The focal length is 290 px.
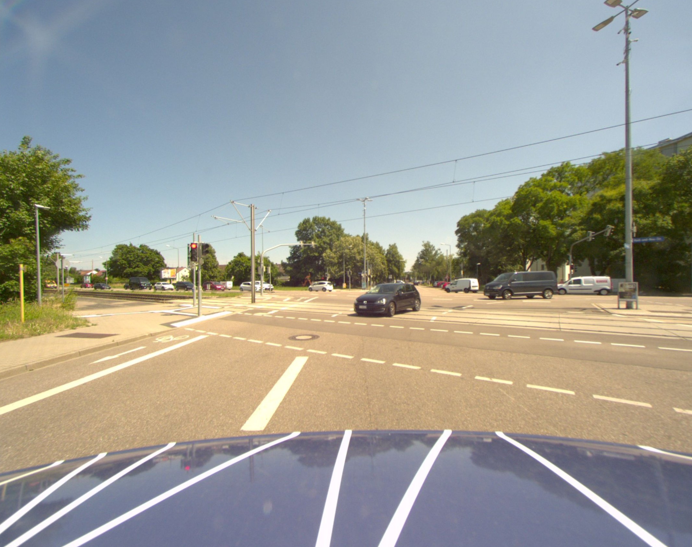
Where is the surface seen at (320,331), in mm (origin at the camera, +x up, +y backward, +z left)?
(-1925, -9670, 829)

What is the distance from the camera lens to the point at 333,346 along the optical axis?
7.52 meters

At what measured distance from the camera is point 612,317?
12205 mm

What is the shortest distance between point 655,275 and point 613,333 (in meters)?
31.0

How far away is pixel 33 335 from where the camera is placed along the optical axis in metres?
7.94

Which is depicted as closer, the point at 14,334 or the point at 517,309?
the point at 14,334

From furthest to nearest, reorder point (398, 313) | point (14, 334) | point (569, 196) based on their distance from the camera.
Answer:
point (569, 196) > point (398, 313) > point (14, 334)

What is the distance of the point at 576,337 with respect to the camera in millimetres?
8153

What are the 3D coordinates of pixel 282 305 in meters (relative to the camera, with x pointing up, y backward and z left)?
(-2.24, -20.45, 4.44)

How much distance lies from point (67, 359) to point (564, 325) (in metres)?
14.5

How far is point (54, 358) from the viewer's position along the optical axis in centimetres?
627

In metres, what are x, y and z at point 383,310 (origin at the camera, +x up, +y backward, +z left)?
(-1.61, -12.61, -1.62)

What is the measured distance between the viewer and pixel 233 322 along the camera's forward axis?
12.1 metres

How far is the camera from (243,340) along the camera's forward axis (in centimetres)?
848

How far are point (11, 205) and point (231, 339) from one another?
52.7 feet

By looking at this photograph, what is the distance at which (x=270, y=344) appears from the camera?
7.85 metres

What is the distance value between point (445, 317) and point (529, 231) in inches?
1502

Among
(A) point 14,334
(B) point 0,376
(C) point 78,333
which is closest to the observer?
(B) point 0,376

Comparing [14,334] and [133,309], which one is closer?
[14,334]

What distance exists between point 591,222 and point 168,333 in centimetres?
4074

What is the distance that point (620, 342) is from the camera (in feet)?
24.7

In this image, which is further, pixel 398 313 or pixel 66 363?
pixel 398 313

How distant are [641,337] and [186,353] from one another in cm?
1216
